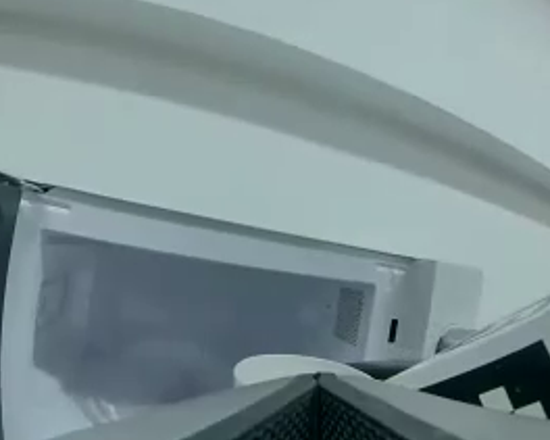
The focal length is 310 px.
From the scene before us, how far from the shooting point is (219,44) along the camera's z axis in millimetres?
711

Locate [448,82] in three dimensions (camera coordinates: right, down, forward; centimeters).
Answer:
(49.2, -40.2, 78.2)

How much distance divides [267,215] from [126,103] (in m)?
0.44

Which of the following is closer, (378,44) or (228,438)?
(228,438)

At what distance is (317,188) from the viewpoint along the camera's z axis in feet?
2.70

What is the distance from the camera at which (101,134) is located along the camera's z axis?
690mm

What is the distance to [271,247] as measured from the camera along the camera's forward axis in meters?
0.24

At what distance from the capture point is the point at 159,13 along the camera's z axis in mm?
621

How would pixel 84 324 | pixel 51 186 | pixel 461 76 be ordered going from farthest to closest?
1. pixel 461 76
2. pixel 84 324
3. pixel 51 186

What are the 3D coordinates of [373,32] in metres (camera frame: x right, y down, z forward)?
(0.248, -0.493, 0.725)

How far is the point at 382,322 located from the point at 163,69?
0.76m

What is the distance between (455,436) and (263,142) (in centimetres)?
78.0

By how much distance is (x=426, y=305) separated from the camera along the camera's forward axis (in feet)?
0.85

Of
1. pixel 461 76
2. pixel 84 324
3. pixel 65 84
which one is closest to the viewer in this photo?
pixel 84 324

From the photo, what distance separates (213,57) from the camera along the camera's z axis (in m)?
0.76

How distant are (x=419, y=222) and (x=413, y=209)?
1.79 inches

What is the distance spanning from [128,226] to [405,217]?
0.84 metres

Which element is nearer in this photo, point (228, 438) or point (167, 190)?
point (228, 438)

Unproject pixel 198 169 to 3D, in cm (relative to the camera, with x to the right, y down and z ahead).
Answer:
(-18.3, -12.0, 74.6)

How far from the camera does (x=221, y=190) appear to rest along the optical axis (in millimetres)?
757

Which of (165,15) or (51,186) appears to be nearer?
(51,186)

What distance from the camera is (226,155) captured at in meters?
0.77
